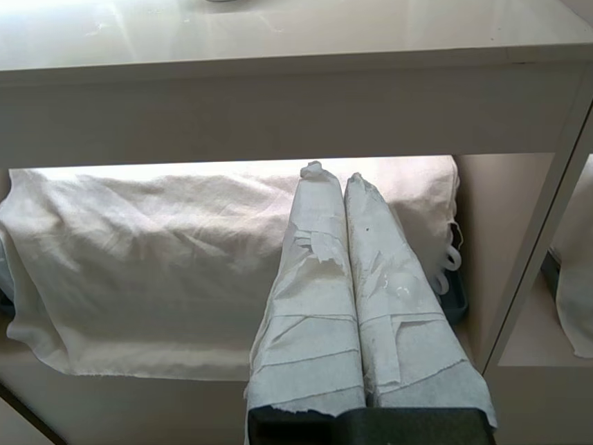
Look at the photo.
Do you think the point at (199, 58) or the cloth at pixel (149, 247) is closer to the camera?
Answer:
It's the point at (199, 58).
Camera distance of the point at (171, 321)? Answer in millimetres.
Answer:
It's roughly 736 millimetres from the lens.
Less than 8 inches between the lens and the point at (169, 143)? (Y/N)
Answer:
N
